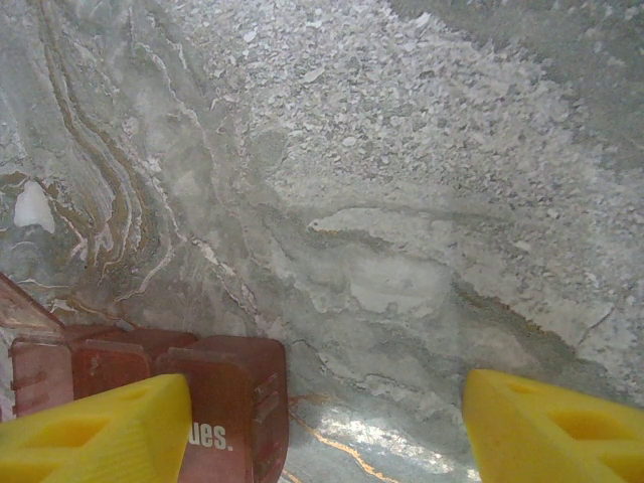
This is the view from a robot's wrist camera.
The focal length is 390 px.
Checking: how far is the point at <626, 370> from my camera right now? 84mm
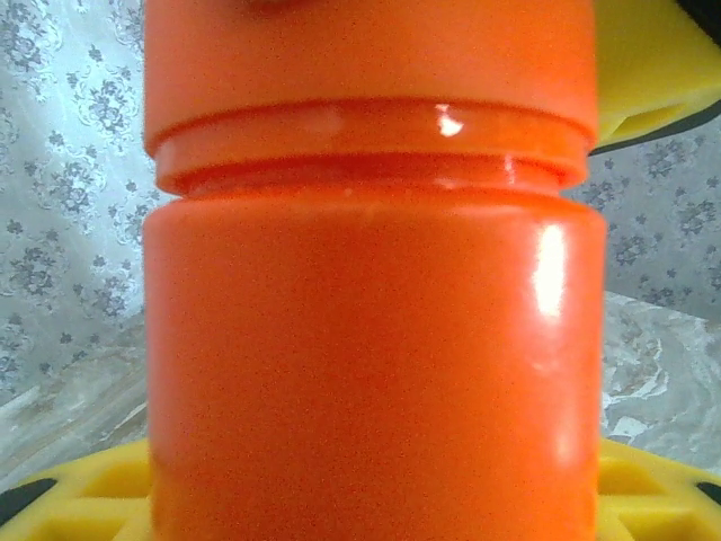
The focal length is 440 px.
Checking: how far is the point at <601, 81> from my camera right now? 74mm
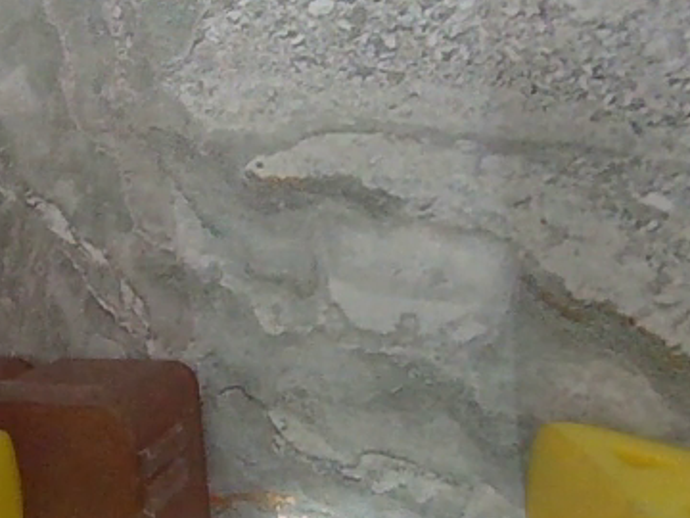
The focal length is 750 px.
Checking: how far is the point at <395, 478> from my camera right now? 106mm
